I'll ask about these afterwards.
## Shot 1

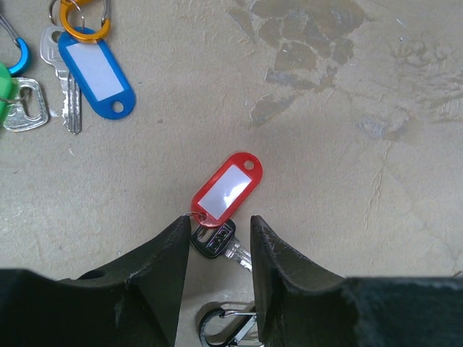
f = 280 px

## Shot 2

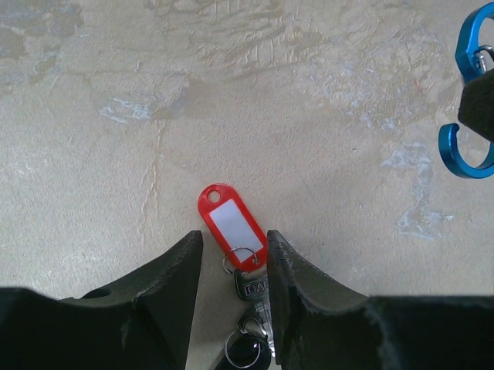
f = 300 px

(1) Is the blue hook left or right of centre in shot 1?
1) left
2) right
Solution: 1) left
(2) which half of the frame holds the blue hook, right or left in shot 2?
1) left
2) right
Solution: 2) right
